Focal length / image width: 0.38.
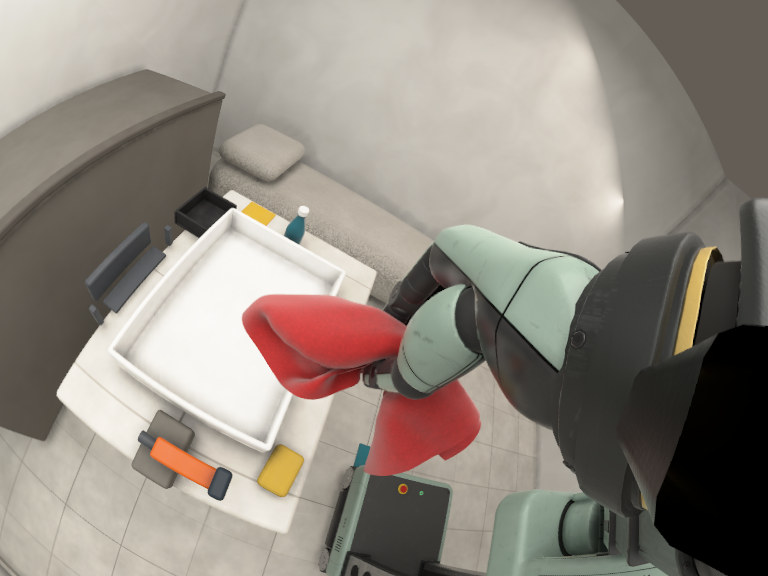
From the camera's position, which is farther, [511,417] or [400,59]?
[511,417]

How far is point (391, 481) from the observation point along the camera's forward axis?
3.428 ft

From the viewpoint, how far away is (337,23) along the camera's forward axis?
1.211 metres

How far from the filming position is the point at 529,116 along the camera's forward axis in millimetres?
1387

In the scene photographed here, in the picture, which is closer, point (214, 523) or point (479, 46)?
point (214, 523)

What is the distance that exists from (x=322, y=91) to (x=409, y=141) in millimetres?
656

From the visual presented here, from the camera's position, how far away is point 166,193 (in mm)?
1006

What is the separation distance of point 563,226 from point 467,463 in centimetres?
174.4

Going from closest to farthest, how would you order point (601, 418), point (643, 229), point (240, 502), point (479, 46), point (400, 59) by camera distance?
point (601, 418), point (240, 502), point (479, 46), point (400, 59), point (643, 229)

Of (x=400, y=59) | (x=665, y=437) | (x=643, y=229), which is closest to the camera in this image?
(x=665, y=437)

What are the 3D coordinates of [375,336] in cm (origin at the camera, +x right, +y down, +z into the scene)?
(-0.4, 2.5, 15.0)

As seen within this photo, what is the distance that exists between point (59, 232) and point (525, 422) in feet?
9.407

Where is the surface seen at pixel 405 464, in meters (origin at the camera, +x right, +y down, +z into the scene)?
(0.013, 0.105, 0.152)

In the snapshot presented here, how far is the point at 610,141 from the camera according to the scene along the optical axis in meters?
1.302

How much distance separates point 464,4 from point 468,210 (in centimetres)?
136.9

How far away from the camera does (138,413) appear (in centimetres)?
38.8

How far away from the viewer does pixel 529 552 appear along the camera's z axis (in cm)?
35.1

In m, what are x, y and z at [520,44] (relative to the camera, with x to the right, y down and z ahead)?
(0.754, -1.345, 1.099)

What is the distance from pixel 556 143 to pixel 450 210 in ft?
2.876

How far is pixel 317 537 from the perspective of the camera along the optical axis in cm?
95.3

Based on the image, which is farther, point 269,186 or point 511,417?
point 511,417

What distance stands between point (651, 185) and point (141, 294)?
8.827 ft

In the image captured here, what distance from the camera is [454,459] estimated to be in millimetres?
1522
